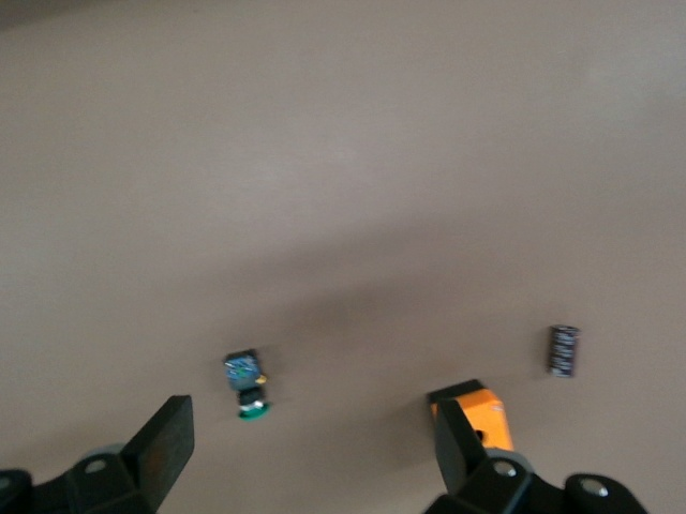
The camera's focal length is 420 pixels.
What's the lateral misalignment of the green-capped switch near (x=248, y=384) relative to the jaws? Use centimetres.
Estimate: 10 centimetres left.
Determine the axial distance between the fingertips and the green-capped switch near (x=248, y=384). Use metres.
Around 0.32 metres to go.
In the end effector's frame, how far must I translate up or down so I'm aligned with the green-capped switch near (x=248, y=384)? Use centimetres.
Move 13 centimetres down.
